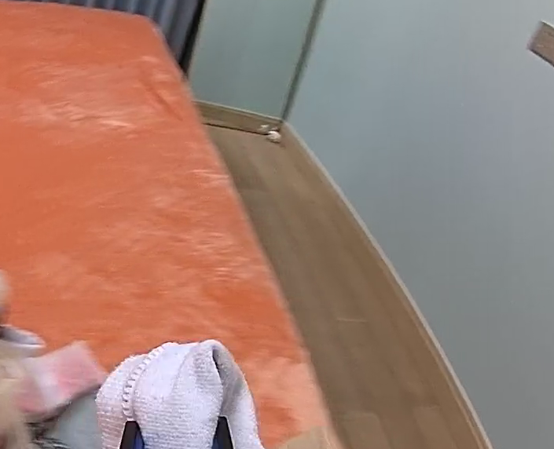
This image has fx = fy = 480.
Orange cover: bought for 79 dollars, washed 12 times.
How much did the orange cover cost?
79 dollars
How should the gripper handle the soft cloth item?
Pinch a fold and lift gently.
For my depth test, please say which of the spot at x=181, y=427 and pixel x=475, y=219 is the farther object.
pixel x=475, y=219
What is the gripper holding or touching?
A white cloth item.
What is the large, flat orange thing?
It is a bed or similar surface covered with a soft orange fabric.
